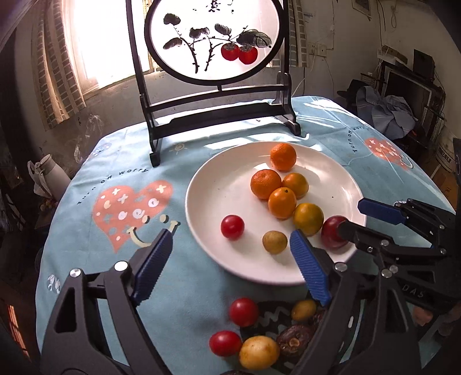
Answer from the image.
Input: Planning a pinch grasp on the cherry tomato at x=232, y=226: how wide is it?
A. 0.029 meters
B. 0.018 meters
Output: A
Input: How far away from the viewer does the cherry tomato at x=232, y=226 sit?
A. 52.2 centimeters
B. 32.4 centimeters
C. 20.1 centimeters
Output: C
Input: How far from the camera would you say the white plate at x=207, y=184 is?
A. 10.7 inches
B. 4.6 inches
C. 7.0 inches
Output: A
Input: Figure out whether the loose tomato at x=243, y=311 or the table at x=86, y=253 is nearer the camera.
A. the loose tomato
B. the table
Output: A
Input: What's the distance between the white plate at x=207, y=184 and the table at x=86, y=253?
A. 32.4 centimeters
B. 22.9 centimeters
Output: B
